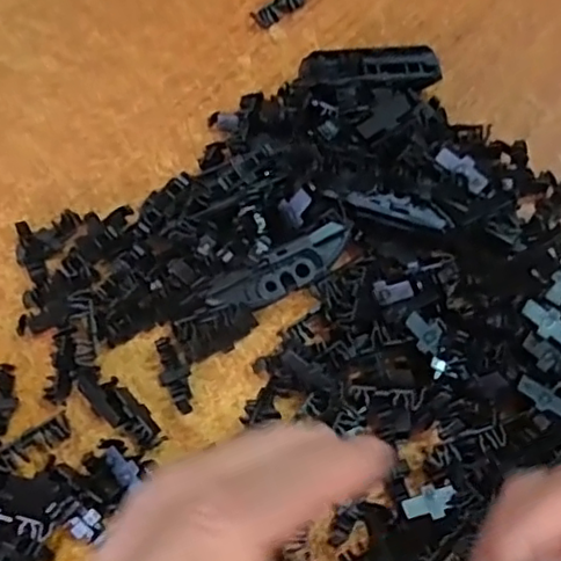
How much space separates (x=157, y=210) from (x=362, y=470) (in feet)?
0.676

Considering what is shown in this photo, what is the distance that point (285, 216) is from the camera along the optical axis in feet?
1.073

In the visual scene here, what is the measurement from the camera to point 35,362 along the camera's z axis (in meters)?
0.316

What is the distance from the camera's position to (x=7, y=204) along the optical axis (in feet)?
1.164

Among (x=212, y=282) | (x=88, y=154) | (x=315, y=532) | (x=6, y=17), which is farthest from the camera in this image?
(x=6, y=17)

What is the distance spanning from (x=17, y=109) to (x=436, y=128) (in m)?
0.217

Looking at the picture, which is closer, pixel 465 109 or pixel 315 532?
pixel 315 532

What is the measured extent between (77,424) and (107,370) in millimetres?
27

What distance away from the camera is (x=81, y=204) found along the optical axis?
35.4 cm

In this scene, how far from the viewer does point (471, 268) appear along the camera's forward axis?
0.339 m

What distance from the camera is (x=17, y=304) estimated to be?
1.083 feet

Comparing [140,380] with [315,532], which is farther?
[140,380]

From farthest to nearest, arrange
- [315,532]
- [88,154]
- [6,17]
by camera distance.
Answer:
[6,17] → [88,154] → [315,532]

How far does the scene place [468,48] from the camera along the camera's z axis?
405mm

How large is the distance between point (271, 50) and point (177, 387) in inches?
7.99

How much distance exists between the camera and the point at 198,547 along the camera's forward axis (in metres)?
0.130

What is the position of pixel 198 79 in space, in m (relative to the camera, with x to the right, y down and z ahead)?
(-0.044, -0.108, 0.393)

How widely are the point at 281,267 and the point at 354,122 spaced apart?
8.1 centimetres

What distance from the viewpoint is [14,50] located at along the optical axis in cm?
40.2

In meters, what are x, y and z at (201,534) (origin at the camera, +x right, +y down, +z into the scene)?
(-0.015, 0.049, 0.131)

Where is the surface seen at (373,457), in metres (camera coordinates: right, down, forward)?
(0.021, 0.040, 0.154)

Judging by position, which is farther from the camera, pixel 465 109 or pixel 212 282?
pixel 465 109
